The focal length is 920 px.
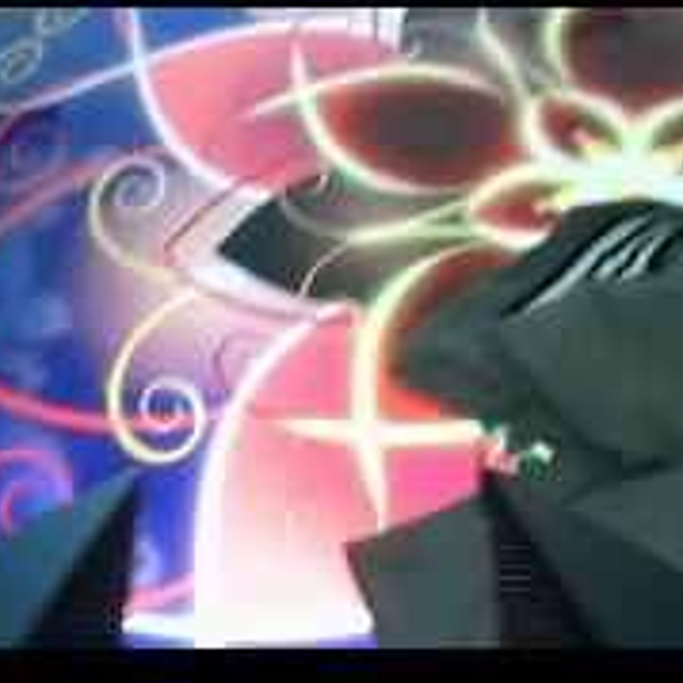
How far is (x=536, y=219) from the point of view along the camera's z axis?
0.68 meters

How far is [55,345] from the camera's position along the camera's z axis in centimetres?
67.0

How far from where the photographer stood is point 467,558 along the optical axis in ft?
1.79

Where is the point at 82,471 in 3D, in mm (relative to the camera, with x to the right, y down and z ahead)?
(-175, 88, 609)

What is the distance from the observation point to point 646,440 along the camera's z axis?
561 mm

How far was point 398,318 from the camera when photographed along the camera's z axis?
0.65 m

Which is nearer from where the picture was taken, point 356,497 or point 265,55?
point 356,497

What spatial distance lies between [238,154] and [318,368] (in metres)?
0.22

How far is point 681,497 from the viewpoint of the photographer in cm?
54.7

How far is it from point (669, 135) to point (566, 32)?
0.14 m

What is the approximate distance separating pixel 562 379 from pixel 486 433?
0.194ft

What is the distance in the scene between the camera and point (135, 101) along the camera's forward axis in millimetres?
800

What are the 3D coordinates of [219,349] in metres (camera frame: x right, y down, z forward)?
(-0.087, 0.005, 0.651)

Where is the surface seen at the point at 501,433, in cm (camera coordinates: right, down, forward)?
(10.1, 5.8, 58.8)

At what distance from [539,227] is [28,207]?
411mm

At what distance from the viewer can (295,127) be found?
759mm

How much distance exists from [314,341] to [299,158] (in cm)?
17.7

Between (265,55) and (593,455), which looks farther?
(265,55)

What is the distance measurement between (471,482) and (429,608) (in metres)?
0.08

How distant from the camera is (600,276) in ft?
2.10
